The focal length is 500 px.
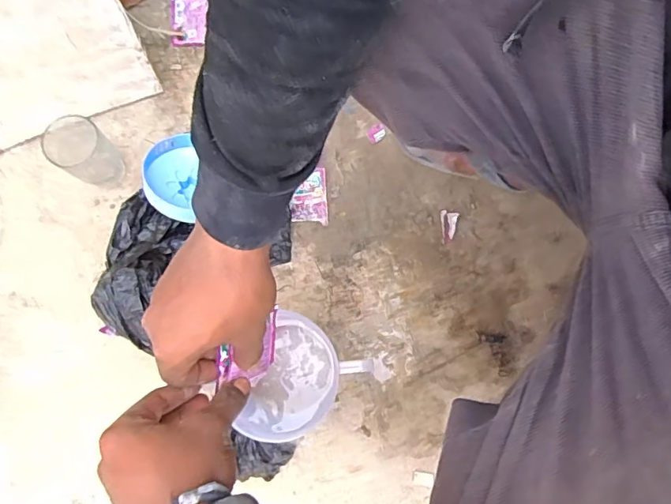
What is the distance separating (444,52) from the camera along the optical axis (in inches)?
12.21

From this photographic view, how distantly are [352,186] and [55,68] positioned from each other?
39.5 centimetres

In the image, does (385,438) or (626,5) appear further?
(385,438)

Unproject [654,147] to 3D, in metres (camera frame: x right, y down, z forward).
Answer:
(0.191, -0.063, 0.300)

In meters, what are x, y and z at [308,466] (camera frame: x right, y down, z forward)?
(-0.032, 0.251, 0.588)

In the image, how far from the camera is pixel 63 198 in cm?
65.8

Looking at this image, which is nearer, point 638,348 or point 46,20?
point 638,348

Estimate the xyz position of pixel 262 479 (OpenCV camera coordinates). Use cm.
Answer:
(-8.4, 26.1, 57.8)

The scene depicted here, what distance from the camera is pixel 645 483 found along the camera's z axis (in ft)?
0.919

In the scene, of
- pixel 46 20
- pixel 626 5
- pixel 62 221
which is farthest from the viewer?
pixel 62 221

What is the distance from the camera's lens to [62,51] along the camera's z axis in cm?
60.8

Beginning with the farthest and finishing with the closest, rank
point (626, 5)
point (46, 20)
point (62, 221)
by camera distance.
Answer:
point (62, 221), point (46, 20), point (626, 5)

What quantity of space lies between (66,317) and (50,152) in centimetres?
20.3

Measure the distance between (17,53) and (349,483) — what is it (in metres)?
0.639

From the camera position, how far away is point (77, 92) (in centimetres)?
65.1

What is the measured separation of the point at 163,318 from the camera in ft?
1.102

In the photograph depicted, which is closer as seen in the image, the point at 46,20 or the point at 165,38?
the point at 46,20

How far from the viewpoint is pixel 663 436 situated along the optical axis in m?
0.289

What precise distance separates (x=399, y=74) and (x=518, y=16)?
0.077m

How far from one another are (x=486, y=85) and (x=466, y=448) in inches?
9.65

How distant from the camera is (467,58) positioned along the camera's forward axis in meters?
0.311

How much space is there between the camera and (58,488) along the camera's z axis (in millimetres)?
587

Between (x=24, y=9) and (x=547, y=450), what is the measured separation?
0.670m
